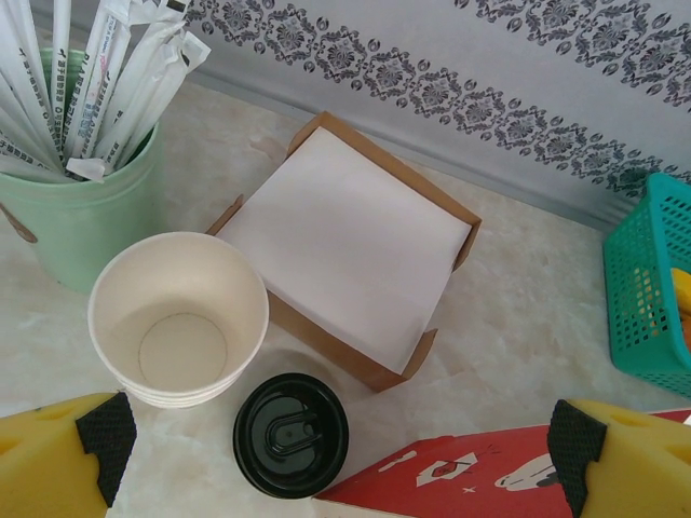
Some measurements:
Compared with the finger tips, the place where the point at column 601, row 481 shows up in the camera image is lower.
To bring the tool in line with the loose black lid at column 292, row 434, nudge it left.
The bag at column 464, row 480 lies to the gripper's right.
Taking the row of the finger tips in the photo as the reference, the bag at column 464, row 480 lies below it.
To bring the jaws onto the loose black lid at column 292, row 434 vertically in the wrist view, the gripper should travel 0.199 meters down.
